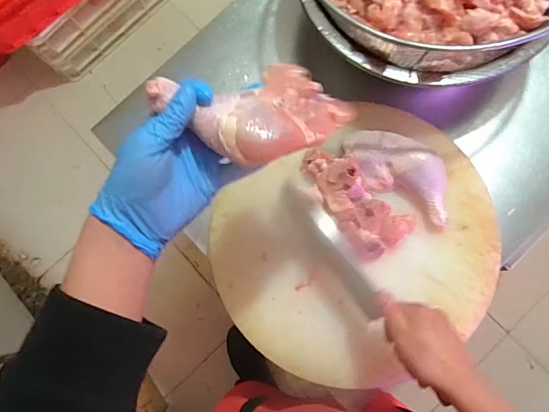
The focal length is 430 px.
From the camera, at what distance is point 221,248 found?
24.55 inches

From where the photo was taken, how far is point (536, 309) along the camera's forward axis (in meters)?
1.342

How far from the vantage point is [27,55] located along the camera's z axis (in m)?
1.606

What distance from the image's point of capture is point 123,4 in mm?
1467

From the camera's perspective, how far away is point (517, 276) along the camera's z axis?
135.1 centimetres

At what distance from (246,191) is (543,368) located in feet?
4.014

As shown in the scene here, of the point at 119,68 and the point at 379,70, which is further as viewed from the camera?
the point at 119,68

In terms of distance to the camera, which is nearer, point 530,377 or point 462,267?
point 462,267

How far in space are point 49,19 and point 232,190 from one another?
1.098 meters

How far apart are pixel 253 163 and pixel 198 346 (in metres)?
1.188

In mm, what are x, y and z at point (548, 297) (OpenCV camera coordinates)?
(853, 284, 1344)

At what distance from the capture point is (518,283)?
1.348 metres

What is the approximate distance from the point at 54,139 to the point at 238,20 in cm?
113.9

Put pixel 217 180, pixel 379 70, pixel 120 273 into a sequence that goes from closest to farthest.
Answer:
pixel 120 273
pixel 217 180
pixel 379 70

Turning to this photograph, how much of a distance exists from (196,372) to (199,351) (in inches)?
2.65

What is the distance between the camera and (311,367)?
591 mm

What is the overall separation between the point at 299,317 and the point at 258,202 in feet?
0.573

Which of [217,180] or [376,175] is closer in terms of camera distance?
[217,180]

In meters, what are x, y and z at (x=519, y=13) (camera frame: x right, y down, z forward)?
(0.320, -0.251, 0.562)

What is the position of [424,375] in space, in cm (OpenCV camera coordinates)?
(15.8, 17.9, 45.6)

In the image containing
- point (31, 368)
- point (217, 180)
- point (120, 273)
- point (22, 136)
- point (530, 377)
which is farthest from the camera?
point (22, 136)

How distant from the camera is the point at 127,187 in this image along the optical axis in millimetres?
340

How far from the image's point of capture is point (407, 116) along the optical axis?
0.656 m
